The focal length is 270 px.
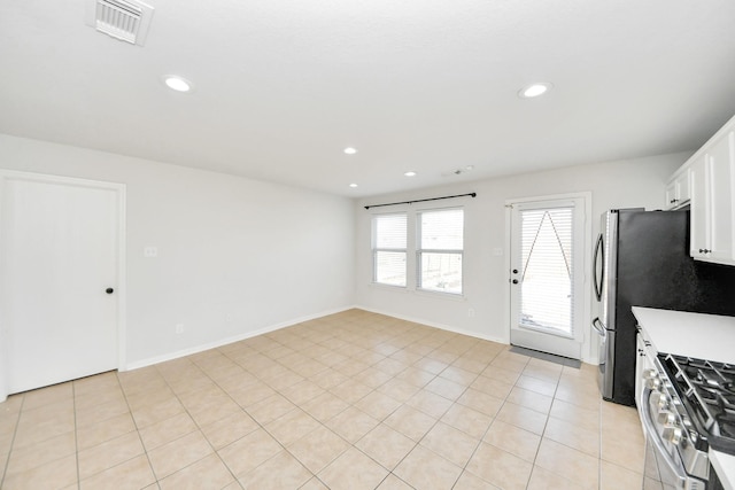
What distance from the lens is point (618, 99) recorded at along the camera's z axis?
72.8 inches

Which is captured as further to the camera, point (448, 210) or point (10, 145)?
point (448, 210)

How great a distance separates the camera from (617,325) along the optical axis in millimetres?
2508

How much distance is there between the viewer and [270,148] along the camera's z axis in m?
2.85

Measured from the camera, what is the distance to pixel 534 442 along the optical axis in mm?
2033

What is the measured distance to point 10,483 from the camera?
5.49 feet

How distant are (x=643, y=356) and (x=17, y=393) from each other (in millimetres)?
5667

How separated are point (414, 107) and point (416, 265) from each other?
343cm

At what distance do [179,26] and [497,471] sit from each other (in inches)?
122

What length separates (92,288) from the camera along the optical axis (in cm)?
299

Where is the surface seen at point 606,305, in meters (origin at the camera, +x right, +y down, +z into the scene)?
(2.31, 0.59, 2.58)

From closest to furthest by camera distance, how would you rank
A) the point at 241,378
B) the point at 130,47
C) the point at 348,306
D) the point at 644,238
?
1. the point at 130,47
2. the point at 644,238
3. the point at 241,378
4. the point at 348,306

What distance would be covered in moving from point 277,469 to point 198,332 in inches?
103

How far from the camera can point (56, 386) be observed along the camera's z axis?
2795 mm

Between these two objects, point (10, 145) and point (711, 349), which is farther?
point (10, 145)

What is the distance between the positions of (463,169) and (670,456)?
124 inches

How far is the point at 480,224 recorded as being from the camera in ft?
13.8

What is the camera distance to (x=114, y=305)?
3109mm

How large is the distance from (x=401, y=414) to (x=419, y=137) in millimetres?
2533

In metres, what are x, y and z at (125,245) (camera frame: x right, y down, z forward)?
(-2.83, 0.00, 3.13)

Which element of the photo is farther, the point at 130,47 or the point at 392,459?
the point at 392,459

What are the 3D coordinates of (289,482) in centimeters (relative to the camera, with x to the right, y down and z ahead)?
(-49, 150, 169)

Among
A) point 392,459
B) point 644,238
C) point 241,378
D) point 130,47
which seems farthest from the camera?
point 241,378
